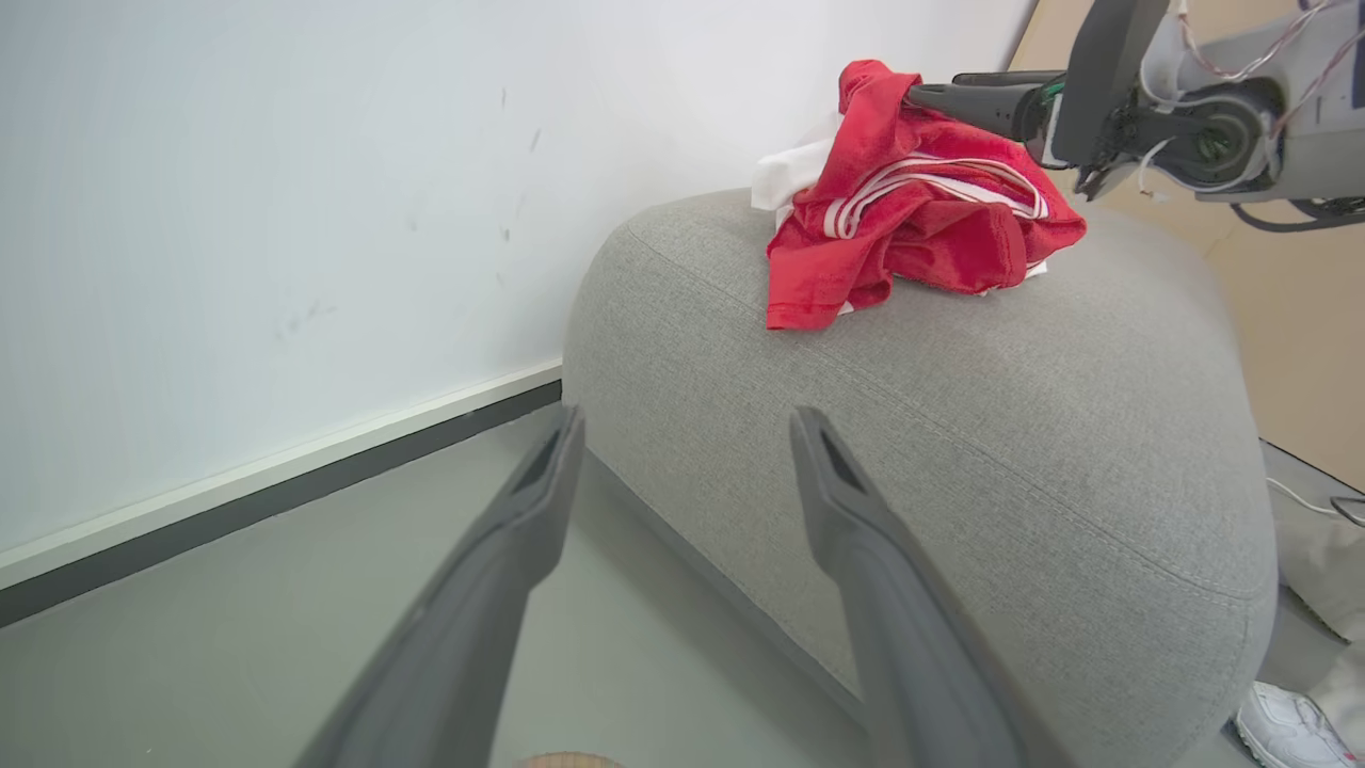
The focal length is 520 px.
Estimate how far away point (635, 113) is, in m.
0.553
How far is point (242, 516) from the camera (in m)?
0.462
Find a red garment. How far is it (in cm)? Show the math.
Location: (921, 211)
Edges: (811, 187), (1023, 277)
Size in pixels = √((1023 − 811)² + (277 − 187)²) = 230 px
Real size ≈ 16.5 cm
Distance = focal length × real size / size in pixels = 520 × 16.5 / 230 = 37.3 cm
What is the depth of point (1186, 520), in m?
0.276
